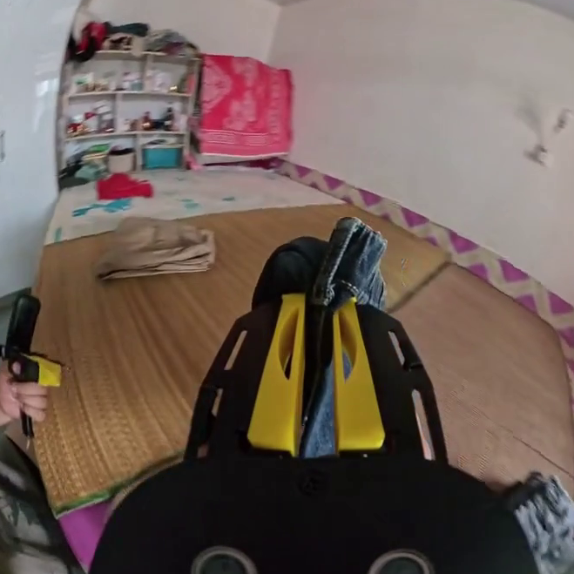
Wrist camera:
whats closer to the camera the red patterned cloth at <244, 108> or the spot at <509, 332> The spot at <509, 332> is closest.
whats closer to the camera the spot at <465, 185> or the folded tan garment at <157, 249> The folded tan garment at <157, 249> is closest.
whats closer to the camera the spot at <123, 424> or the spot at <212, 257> The spot at <123, 424> is closest.
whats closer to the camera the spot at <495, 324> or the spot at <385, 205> The spot at <495, 324> is closest.
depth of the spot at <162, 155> It's 240.4 centimeters away.
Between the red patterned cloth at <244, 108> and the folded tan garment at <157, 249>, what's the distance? It comes to 228.5 centimeters.
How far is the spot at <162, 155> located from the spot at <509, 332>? That's roughly 345.0 centimeters.
